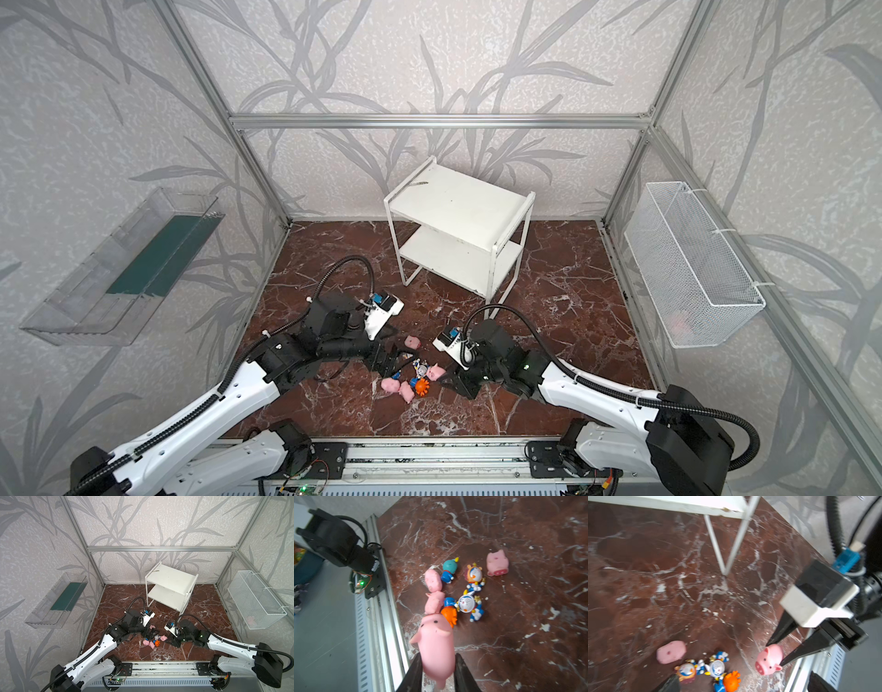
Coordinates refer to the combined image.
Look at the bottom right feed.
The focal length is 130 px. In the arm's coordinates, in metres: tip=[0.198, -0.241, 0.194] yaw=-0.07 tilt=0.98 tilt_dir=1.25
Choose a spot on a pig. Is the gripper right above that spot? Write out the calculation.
Pig: pixel (769, 659)
Where the gripper would land: (709, 679)
Offset right in the picture ≈ 0.060 m
Offset up in the picture ≈ 0.022 m
Picture right, in the arm's axes = (cos(yaw), sin(yaw)) = (cos(-0.07), sin(-0.07)) = (0.998, -0.070)
Picture up, in the arm's axes = (-sin(yaw), cos(yaw)) = (0.070, 0.998)
Move = offset right × picture right + offset up × picture up = 0.060 × (0.998, -0.070) + 0.022 × (0.070, 0.998) = (0.061, 0.018) m
Goal = tip + move = (0.198, -0.241) + (0.061, 0.018) = (0.259, -0.223) m
Distance to move = √(0.061² + 0.018²) = 0.064 m
Lined up (within 0.02 m)? 0.064 ≥ 0.02, so no
